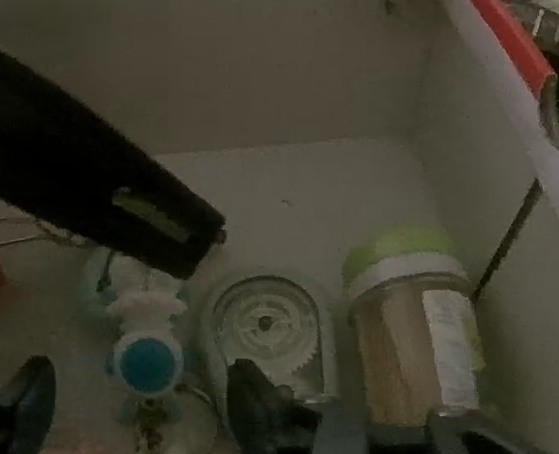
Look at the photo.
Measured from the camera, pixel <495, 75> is 18.9 cm away.
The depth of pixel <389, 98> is 26.9 cm.
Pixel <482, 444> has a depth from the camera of 8.7 cm.
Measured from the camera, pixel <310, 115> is 27.2 cm away.
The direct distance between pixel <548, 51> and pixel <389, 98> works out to 9.2 cm.
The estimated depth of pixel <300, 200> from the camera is 26.3 cm.
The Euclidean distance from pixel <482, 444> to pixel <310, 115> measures 20.3 cm.
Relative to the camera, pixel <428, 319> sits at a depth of 18.5 cm.
